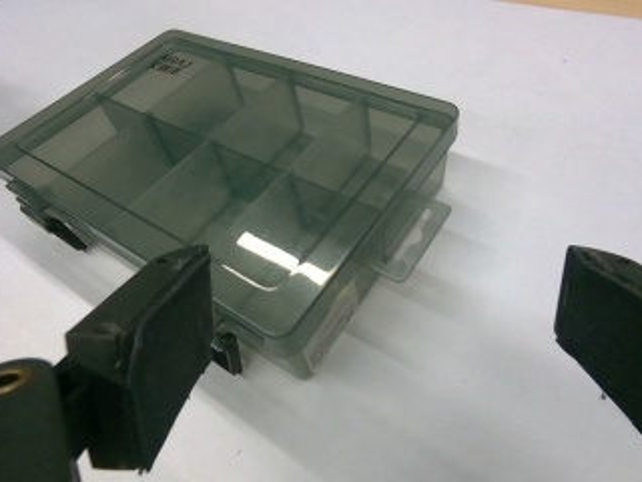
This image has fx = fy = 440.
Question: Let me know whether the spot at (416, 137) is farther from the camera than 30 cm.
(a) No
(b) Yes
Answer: a

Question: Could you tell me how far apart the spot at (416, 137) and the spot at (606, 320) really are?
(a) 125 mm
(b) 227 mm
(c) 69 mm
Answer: a

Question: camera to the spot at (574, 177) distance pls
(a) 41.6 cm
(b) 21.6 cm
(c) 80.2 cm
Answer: b

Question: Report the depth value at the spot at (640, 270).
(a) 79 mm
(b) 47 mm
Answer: a

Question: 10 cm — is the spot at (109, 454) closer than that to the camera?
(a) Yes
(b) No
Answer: a

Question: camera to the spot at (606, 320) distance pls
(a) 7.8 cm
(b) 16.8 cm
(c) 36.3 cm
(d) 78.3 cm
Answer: a

